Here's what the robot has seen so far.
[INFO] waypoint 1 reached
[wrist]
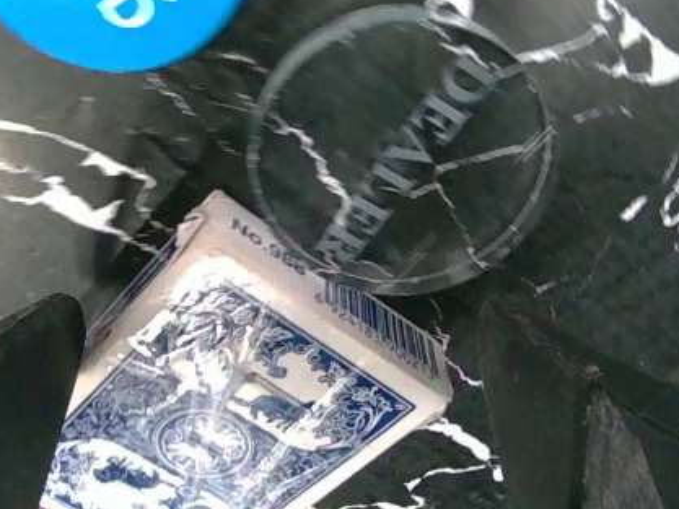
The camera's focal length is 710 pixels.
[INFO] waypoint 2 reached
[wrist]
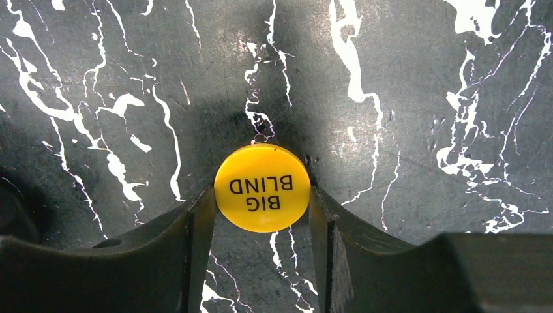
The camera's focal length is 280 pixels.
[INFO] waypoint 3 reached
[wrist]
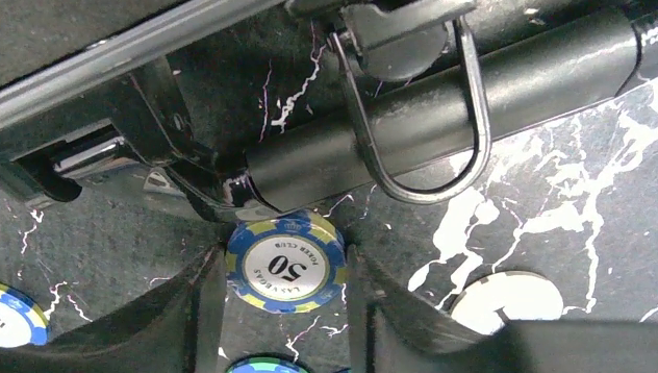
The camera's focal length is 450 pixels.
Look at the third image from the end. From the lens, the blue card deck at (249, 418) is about 15.3 cm away.
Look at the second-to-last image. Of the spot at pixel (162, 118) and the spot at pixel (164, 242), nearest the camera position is the spot at pixel (164, 242).
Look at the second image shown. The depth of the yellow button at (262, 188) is 14.3 cm.
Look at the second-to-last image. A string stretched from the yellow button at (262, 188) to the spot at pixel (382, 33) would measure 9.0 cm.
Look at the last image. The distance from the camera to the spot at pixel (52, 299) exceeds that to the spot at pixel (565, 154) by 2.3 cm.
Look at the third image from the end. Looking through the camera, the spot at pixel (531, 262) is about 15.5 cm away.
